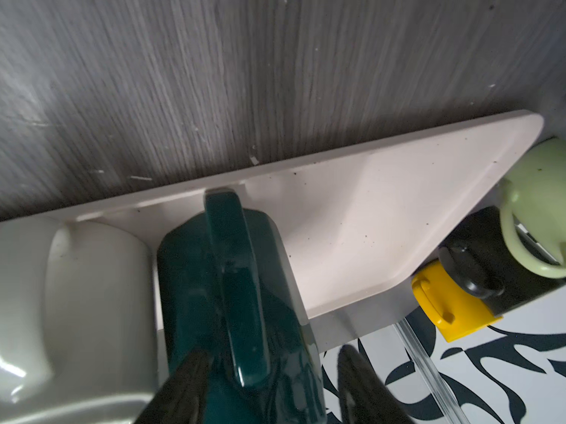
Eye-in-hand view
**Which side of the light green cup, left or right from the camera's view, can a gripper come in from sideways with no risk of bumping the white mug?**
right

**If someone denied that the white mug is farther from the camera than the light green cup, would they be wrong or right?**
right

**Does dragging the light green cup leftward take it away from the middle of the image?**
no

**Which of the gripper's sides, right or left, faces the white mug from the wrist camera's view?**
left

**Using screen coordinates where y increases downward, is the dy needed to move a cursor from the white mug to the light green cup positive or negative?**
negative

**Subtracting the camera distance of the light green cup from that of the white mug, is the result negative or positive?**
negative

